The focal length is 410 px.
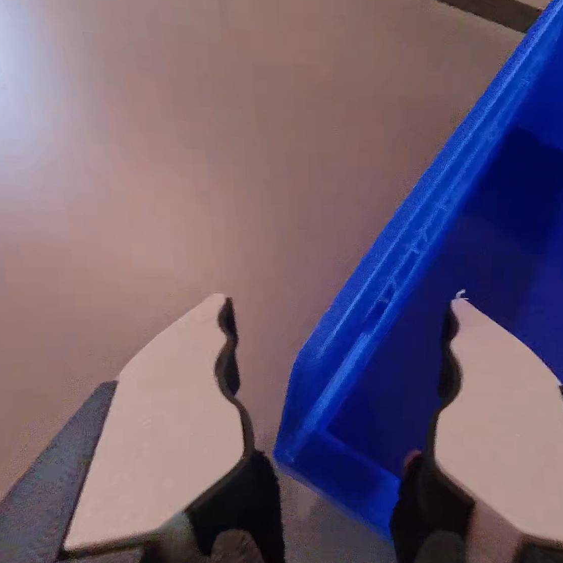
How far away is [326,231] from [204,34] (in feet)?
0.581

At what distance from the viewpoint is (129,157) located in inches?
9.85

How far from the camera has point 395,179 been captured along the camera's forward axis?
0.253 metres

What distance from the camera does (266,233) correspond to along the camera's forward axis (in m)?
0.229

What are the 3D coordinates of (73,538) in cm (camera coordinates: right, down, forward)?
(-3.0, 3.8, 6.2)

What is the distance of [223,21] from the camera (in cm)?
31.7

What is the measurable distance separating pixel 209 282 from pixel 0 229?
0.102 meters

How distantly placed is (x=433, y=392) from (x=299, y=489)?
0.254ft

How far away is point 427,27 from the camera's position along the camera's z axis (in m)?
0.335

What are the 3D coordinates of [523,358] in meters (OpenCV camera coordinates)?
(0.059, 0.019, 0.089)

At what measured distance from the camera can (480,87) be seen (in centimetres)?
30.3

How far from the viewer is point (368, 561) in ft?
0.492

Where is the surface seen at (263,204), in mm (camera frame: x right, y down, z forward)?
(-7, -42, 239)

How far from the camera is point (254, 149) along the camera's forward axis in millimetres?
259

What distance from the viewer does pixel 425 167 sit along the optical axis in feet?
0.852
